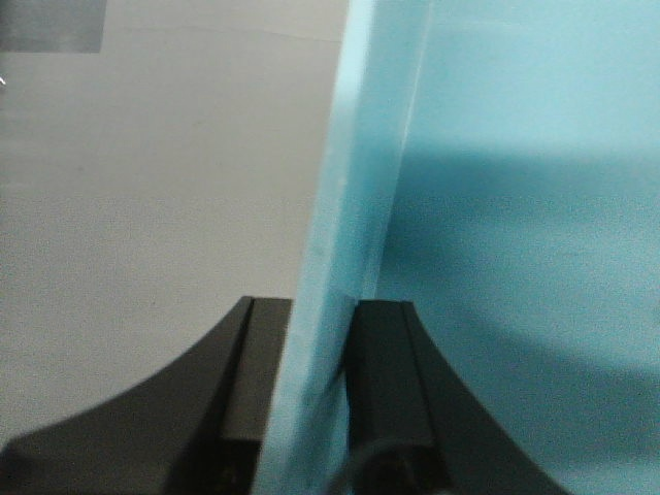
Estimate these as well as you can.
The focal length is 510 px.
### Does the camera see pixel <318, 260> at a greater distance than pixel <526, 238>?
No

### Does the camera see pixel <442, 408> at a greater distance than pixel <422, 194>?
No

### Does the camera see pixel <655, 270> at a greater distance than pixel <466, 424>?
Yes

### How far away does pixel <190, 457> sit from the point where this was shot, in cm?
6.2 cm

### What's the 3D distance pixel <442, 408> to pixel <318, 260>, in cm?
2.9 cm

